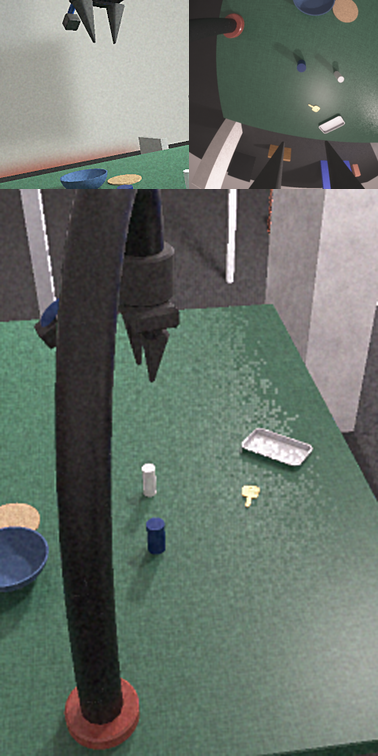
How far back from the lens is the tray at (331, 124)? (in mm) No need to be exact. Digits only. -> 495
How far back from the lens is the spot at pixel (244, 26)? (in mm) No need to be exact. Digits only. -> 334
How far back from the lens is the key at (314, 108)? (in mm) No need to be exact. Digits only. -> 458
